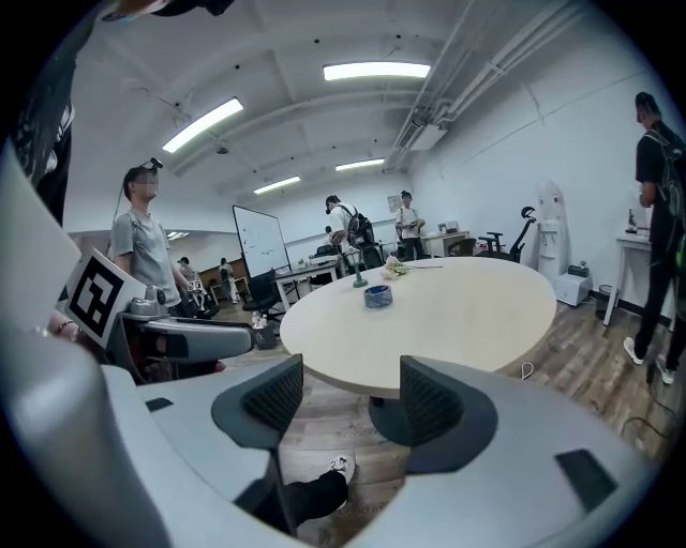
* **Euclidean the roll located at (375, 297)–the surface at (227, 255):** 6.31 metres
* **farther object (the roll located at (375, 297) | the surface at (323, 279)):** The surface at (323, 279)
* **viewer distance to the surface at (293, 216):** 5.04 metres
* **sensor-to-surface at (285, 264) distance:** 2.83 metres
